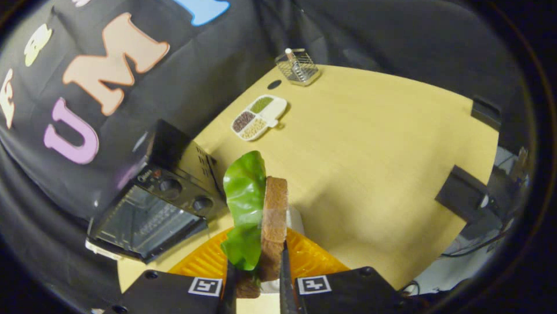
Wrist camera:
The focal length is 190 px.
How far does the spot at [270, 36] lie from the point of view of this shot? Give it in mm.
618 millimetres.
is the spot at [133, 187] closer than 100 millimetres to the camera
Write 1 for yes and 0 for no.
0
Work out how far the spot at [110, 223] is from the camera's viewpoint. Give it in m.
0.313 metres.
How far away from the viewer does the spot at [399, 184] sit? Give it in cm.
21.5 centimetres.
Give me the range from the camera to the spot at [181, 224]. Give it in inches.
13.3 inches.
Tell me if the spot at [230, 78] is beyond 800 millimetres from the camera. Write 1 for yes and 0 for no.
0
